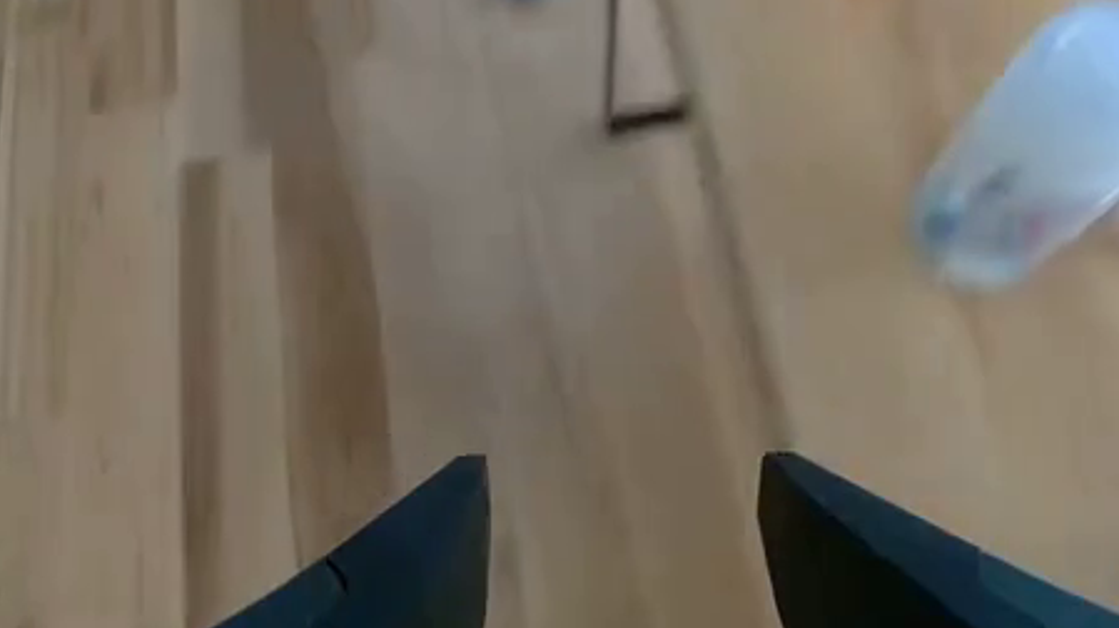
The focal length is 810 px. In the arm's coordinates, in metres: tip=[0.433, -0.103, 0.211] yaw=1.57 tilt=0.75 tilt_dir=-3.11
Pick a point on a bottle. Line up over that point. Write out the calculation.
Bottle: pixel (1090, 108)
Going straight down, the gripper lands at: (607, 612)
Error right in the image ~ 0.082 m
Error up in the image ~ 0.068 m
Image right, in the arm's axes = (cos(yaw), sin(yaw)) = (cos(1.57), sin(1.57)) = (0.001, 1.000)
Image up, in the arm's axes = (-sin(yaw), cos(yaw)) = (-1.000, 0.001)
Move = error right * image right + error up * image up = 0.082 * (0.001, 1.000) + 0.068 * (-1.000, 0.001) = (-0.068, 0.082) m
New position = tip + move = (0.433, -0.103) + (-0.068, 0.082) = (0.365, -0.021) m
Length of the move = sqrt((-0.068)**2 + 0.082**2) = 0.107 m
Lined up before moving (within 0.02 m)? 0.107 >= 0.02, so no
